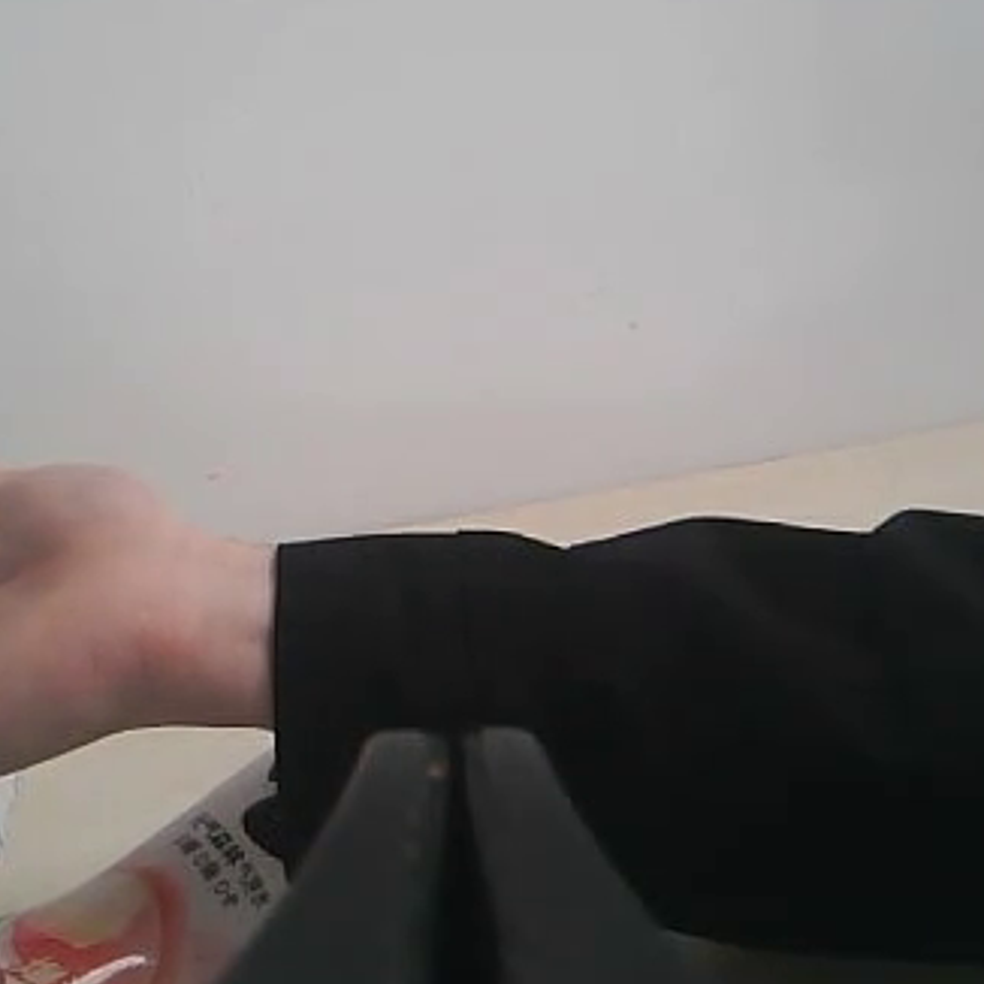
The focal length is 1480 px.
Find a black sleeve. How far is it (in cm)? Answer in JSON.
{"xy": [928, 734], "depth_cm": 29.0}
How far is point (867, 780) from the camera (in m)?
0.29
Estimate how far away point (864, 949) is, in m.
0.31
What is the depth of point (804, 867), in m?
0.29
